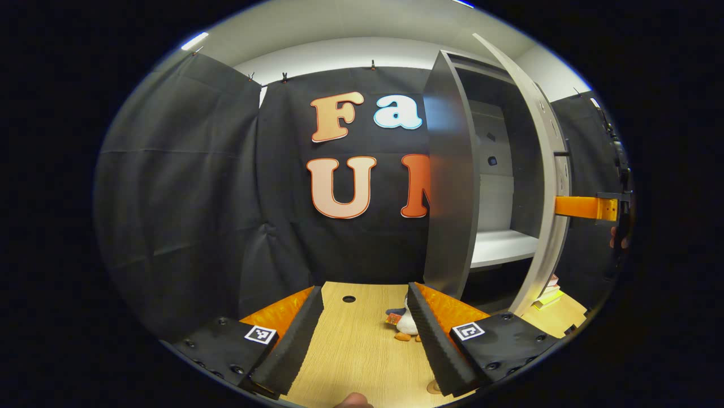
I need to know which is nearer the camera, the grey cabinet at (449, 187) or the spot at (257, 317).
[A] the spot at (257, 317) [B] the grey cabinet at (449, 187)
[A]
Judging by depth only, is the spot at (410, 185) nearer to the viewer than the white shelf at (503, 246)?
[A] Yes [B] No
[B]
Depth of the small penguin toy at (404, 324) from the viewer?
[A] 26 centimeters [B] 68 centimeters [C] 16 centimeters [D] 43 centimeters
[D]
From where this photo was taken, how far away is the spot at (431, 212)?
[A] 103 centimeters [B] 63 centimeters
[B]
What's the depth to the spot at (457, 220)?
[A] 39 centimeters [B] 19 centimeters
[A]
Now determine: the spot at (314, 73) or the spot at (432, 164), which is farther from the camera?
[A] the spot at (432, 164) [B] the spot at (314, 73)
[B]
